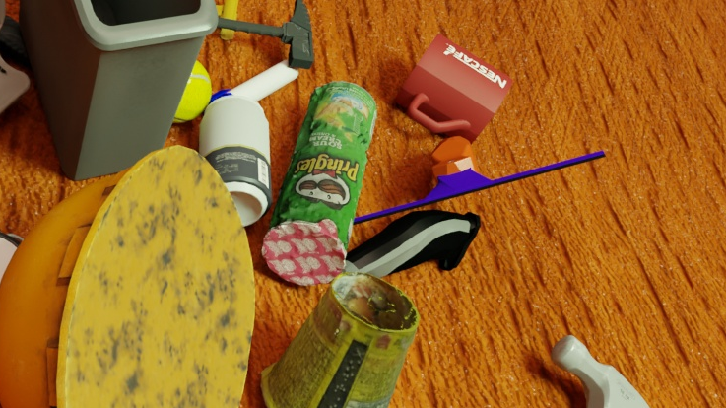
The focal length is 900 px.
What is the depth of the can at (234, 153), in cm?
81.5
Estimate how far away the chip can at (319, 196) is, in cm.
82.8
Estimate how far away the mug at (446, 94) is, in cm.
98.0
